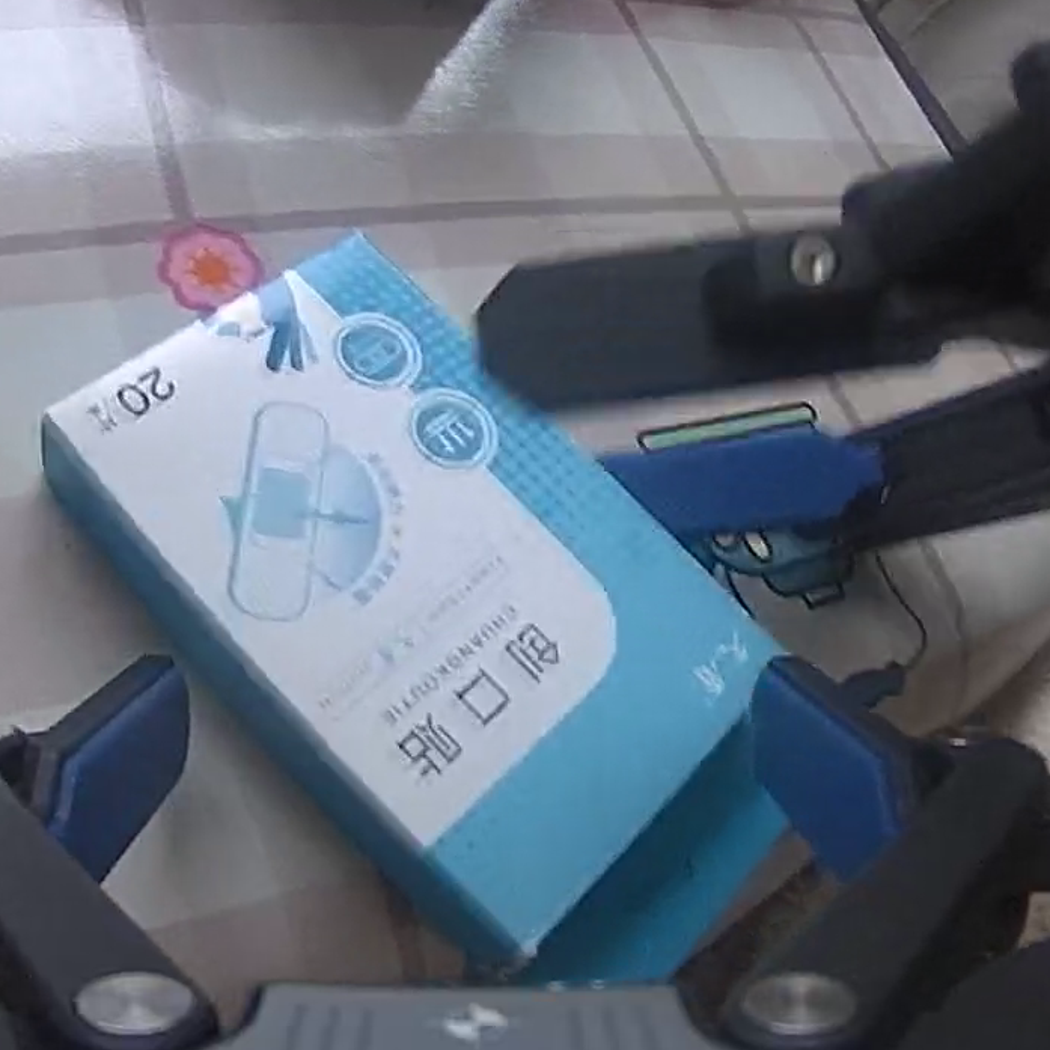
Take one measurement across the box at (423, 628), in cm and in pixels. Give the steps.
Real size: about 6.7 cm
Edges: (283, 764), (593, 464)
Apparent size = sqrt((593 - 283)^2 + (764 - 464)^2) = 431 px
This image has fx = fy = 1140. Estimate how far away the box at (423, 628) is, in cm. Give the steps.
Depth = focal length * real size / apparent size = 1140 * 6.7 / 431 = 17.7 cm
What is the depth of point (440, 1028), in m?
0.06
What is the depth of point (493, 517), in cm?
17.2
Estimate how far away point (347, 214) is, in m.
0.23
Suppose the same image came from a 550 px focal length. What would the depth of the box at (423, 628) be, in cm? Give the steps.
Depth = focal length * real size / apparent size = 550 * 6.7 / 431 = 8.5 cm
